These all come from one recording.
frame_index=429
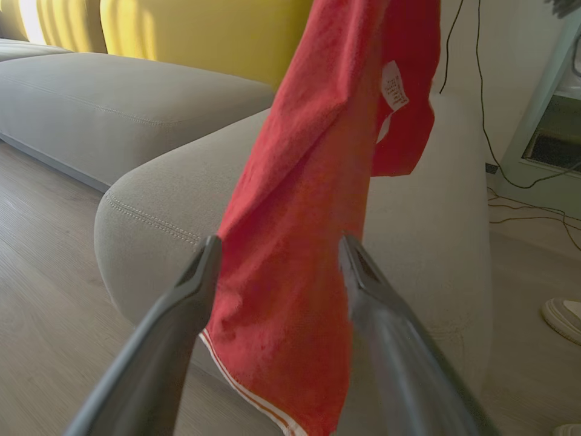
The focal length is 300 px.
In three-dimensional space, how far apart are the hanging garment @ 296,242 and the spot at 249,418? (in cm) 50.3 centimetres.
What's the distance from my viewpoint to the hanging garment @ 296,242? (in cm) 14.2 centimetres.
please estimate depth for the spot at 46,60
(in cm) 108.4 centimetres.
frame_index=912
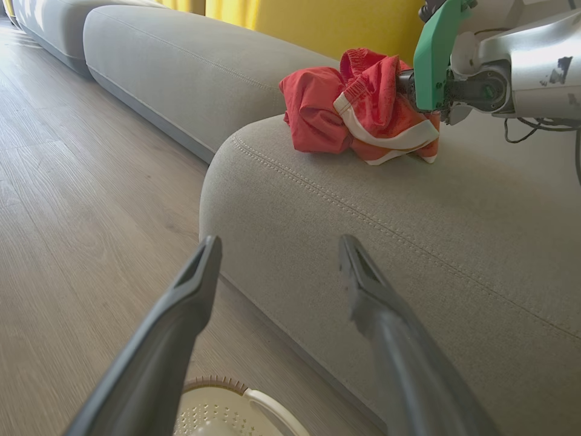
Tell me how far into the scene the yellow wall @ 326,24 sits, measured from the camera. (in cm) 110.1 centimetres.
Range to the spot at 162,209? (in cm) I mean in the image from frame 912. 78.4 centimetres.
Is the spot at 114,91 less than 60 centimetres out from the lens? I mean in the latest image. No.
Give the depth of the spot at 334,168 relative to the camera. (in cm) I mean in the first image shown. 13.9 centimetres.
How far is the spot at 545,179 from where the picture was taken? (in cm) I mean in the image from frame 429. 115.4 centimetres.
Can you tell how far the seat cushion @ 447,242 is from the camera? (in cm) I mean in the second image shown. 31.1 centimetres.
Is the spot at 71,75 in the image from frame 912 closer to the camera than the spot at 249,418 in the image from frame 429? No.
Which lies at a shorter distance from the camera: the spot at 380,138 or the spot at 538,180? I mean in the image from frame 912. The spot at 380,138.
